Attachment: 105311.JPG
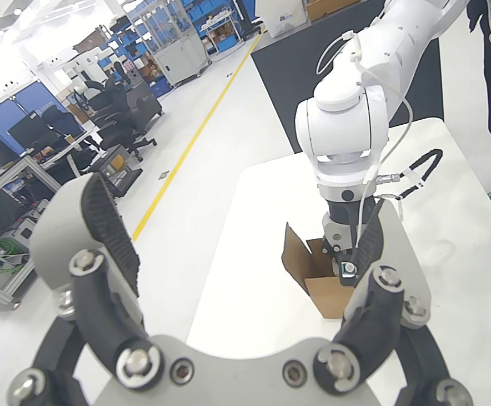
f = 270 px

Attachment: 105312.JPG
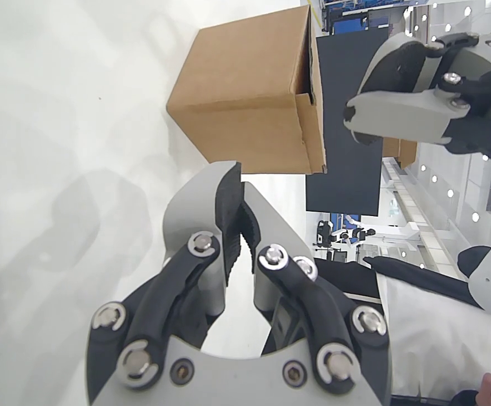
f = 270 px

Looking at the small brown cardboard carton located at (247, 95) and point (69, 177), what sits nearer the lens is point (69, 177).
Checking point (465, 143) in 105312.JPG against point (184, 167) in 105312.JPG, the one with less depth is point (465, 143) in 105312.JPG.
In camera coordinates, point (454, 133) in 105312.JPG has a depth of 0.13 metres.
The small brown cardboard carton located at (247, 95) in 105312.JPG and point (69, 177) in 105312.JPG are 0.10 metres apart.
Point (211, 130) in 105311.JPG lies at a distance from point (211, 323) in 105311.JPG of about 2.89 metres.
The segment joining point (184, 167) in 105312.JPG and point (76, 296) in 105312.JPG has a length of 0.10 metres.
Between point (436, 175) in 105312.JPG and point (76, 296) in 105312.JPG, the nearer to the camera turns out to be point (76, 296) in 105312.JPG.
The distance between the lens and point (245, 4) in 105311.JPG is 6.24 metres.
